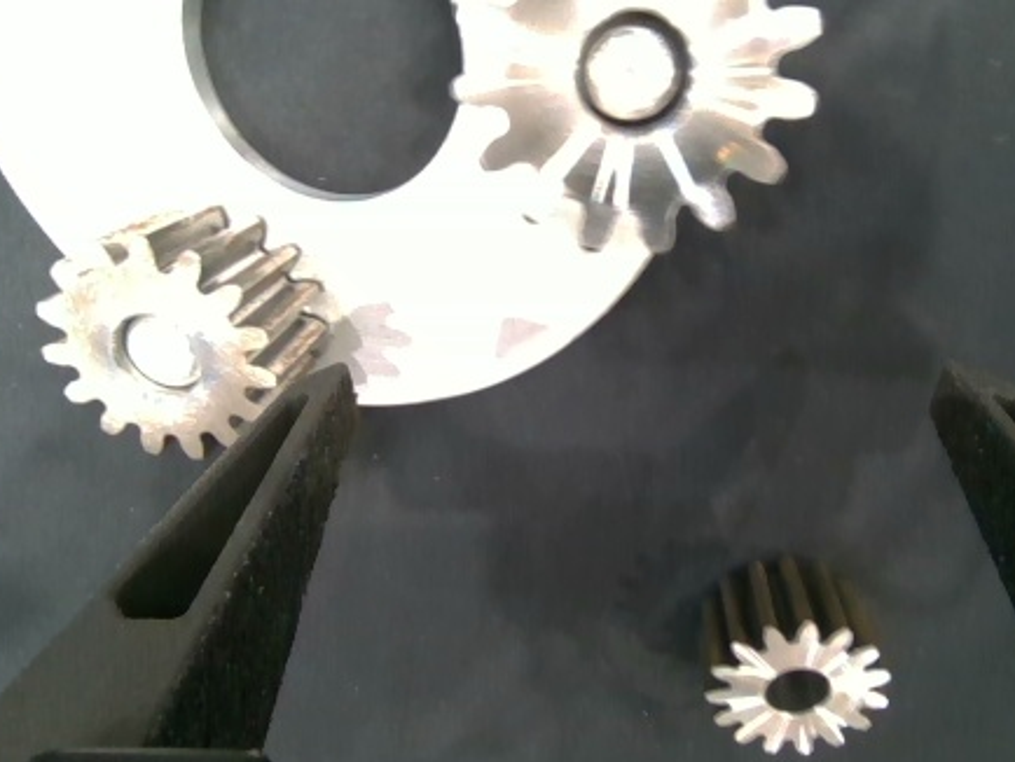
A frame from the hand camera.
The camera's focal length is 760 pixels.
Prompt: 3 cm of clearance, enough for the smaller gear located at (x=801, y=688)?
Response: no

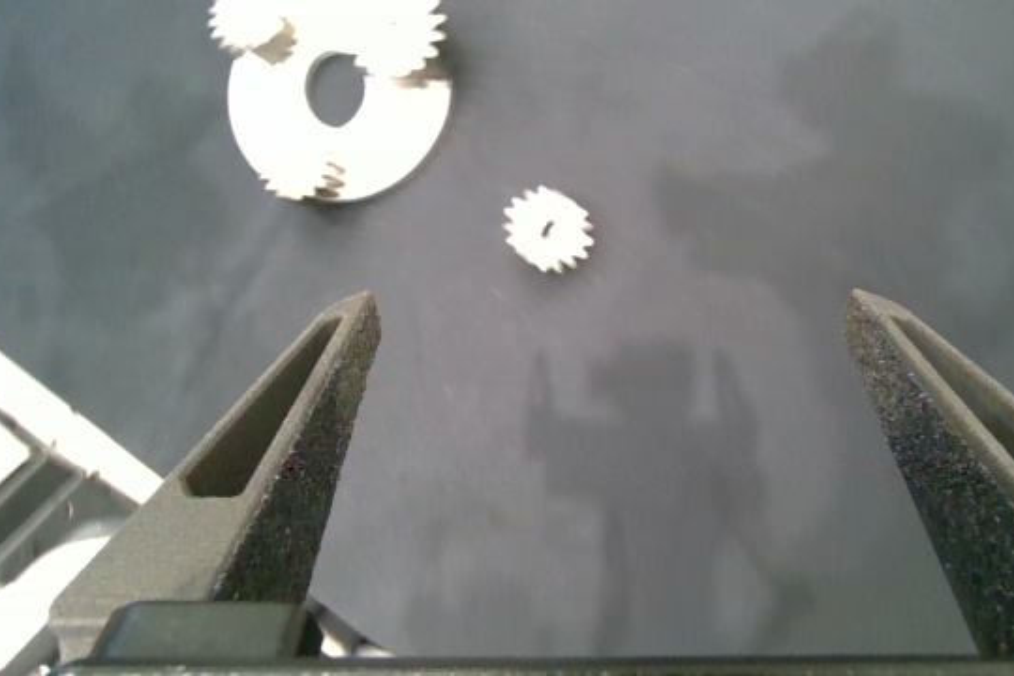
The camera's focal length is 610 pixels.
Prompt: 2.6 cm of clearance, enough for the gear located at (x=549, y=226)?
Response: no

